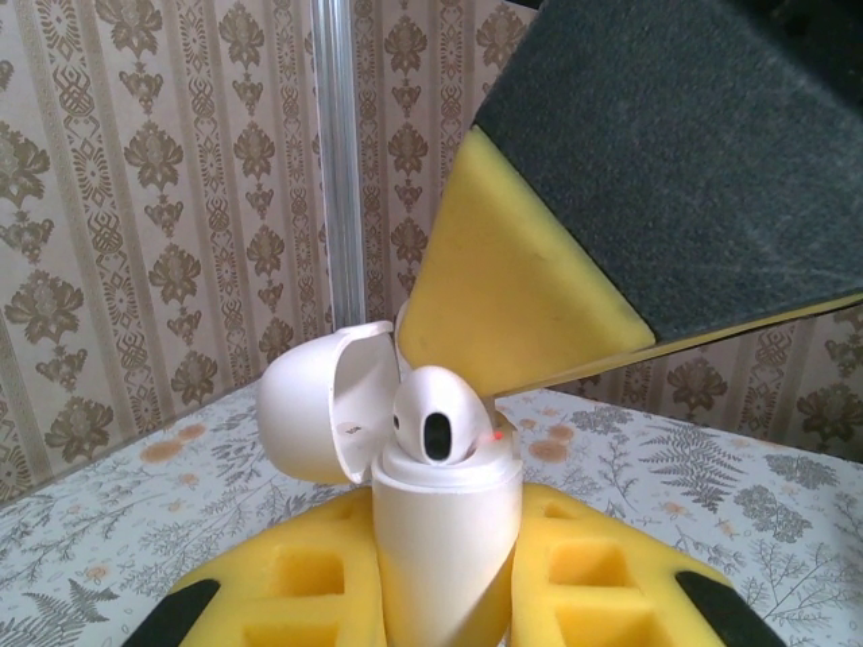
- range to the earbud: 65mm
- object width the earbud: 12mm
